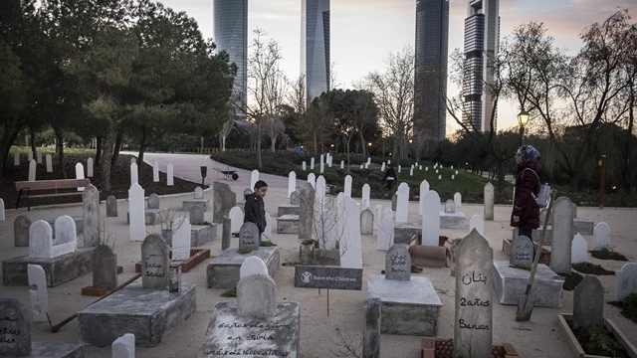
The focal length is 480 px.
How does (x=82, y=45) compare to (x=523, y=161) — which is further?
(x=82, y=45)

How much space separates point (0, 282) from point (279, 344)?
6.39 metres

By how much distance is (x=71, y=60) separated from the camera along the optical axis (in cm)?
2020

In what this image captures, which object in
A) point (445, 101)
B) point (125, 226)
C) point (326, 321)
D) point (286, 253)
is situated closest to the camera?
point (326, 321)

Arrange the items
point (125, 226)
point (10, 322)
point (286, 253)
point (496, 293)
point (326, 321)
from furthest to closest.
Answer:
point (125, 226), point (286, 253), point (496, 293), point (326, 321), point (10, 322)

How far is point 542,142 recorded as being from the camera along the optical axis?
1563 inches

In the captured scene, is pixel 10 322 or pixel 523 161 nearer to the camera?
pixel 10 322

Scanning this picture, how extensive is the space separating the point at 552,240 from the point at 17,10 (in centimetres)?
2219

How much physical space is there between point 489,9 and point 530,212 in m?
79.2

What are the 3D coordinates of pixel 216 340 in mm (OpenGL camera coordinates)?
(-1030, -1634, -4891)

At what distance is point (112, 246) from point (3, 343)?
5.95 meters

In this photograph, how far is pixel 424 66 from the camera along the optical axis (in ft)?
157

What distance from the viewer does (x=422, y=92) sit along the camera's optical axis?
4859 centimetres

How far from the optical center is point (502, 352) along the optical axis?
5.29 metres

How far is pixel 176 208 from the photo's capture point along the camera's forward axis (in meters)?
18.1

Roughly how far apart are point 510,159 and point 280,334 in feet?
157

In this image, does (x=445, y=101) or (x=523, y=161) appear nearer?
(x=523, y=161)

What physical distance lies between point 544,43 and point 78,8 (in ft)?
80.4

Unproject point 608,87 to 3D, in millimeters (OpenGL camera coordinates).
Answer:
(16280, 5166, -27172)

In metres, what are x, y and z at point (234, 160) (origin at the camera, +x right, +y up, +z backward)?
(-7.16, 1.57, -41.25)

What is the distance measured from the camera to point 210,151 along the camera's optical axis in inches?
2862

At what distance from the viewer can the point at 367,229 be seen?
542 inches

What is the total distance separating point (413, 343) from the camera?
20.4ft
